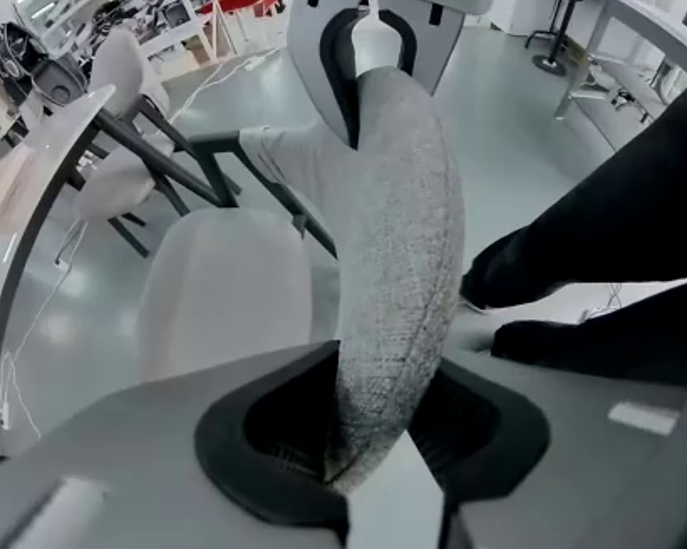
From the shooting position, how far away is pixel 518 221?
84.6cm

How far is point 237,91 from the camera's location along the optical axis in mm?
1425

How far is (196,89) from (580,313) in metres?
2.83

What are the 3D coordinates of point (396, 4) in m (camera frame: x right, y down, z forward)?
(0.027, -0.147, 0.087)

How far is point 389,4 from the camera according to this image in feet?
0.29

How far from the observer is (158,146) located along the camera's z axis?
630mm

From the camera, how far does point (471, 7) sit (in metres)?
0.08

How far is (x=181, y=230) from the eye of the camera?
504 mm

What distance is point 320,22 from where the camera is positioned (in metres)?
0.10

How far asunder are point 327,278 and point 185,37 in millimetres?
2529

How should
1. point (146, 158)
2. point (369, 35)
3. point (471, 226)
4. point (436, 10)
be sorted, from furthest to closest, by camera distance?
point (369, 35) → point (471, 226) → point (146, 158) → point (436, 10)

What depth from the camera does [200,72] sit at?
5.584 ft

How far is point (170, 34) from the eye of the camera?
150.9 centimetres

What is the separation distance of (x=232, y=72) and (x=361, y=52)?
1085 millimetres

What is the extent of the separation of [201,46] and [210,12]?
1.548 ft

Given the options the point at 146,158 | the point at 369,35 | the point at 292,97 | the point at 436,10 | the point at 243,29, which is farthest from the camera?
the point at 243,29

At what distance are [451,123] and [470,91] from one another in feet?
1.19

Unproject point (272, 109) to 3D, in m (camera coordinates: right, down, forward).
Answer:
(-0.452, -0.971, 1.281)

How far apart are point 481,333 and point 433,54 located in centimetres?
89.6

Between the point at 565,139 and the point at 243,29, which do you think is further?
the point at 243,29

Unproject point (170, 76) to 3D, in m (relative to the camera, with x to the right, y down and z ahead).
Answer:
(-1.921, -1.976, 1.860)

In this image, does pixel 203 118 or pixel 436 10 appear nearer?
pixel 436 10

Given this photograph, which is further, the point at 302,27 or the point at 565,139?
the point at 565,139
